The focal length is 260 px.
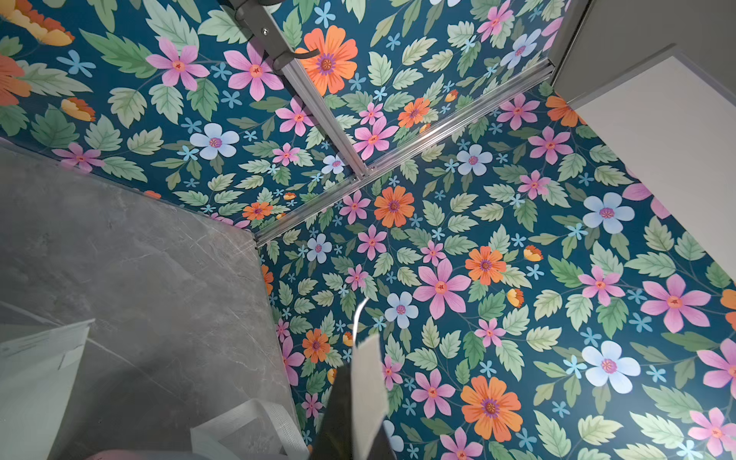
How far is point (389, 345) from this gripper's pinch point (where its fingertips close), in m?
0.645

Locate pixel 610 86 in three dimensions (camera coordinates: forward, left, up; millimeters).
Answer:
(645, -641, 342)

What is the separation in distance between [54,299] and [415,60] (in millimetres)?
697

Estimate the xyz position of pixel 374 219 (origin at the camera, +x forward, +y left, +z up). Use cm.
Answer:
(78.3, -5.7, 3.5)

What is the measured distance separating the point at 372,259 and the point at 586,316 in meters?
0.501

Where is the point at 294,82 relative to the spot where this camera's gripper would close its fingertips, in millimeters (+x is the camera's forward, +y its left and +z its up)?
(348, 105, 292)

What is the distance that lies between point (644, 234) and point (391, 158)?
0.594 metres

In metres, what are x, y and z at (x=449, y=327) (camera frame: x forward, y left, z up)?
(0.647, -0.236, -0.225)

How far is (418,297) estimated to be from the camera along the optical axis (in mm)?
690

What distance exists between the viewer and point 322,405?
2.351 ft

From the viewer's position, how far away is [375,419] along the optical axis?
67 millimetres

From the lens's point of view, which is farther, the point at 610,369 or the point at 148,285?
the point at 610,369

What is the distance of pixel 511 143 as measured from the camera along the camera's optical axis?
2.249 feet

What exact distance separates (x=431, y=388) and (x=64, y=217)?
778 millimetres

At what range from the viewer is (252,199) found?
2.370 ft

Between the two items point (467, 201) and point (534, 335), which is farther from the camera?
point (467, 201)

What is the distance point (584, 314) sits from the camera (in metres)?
0.556

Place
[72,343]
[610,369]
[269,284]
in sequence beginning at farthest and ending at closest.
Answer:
1. [269,284]
2. [610,369]
3. [72,343]

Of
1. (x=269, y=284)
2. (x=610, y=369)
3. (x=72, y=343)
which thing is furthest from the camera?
(x=269, y=284)

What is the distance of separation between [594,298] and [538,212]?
20.5cm

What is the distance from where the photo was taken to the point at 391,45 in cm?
48.2

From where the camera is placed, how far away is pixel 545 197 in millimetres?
630

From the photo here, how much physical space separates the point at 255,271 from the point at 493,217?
0.672 m

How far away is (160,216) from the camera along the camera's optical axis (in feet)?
1.797

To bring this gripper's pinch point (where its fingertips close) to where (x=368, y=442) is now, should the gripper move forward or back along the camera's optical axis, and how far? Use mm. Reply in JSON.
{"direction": "back", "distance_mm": 35}

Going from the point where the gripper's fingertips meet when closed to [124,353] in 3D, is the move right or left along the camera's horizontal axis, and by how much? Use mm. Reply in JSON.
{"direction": "left", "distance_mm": 349}

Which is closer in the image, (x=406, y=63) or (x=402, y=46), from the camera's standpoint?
(x=402, y=46)
